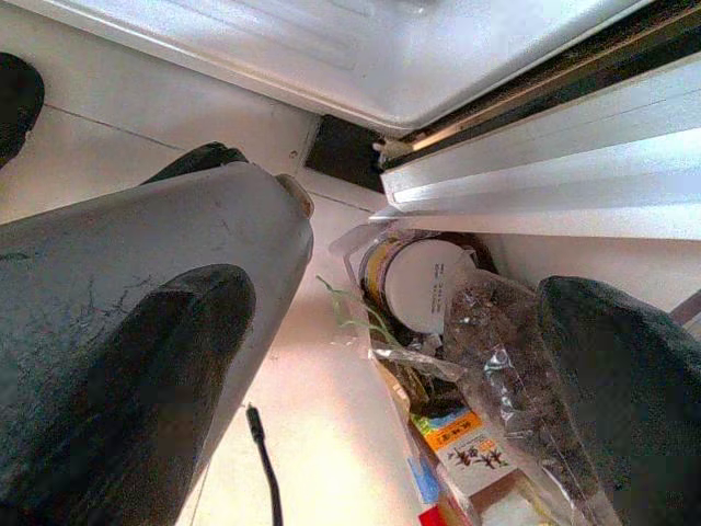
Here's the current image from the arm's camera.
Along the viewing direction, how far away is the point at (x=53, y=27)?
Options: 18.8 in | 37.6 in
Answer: 18.8 in
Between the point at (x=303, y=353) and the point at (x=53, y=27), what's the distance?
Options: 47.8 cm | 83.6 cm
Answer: 47.8 cm
